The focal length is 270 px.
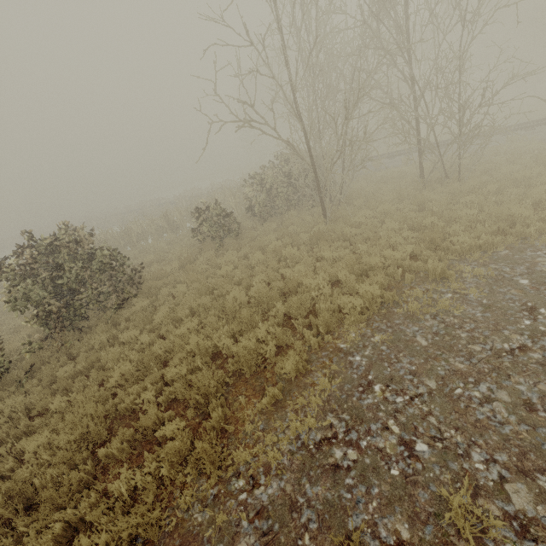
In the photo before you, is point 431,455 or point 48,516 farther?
point 48,516

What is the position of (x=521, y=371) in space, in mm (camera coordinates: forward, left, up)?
(4215, -3839, -1521)

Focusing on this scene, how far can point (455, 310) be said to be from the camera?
5629 millimetres

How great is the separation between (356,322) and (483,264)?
369 centimetres

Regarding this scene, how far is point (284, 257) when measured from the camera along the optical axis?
10.1m

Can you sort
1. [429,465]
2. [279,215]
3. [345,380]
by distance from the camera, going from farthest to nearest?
[279,215], [345,380], [429,465]

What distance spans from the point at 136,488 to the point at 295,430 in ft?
8.64

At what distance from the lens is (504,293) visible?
5.76 meters

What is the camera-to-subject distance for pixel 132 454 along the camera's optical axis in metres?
4.80

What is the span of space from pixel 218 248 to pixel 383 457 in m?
10.6

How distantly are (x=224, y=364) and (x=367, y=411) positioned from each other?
3017mm

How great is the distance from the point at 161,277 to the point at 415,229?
10.0m

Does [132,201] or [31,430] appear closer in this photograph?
[31,430]

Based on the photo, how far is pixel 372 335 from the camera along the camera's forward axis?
18.8 feet

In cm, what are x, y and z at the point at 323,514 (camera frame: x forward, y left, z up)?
(334, -62, -295)

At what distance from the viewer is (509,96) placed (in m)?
34.9

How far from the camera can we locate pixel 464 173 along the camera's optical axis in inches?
480

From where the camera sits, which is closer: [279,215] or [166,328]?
[166,328]

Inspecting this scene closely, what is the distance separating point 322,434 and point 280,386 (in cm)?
110

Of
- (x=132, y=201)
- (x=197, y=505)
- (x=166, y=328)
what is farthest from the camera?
(x=132, y=201)

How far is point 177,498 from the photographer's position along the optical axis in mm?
3955

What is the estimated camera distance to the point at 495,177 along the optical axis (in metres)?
11.2

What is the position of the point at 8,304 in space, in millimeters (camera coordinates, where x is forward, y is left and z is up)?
(7152, 6918, -838)
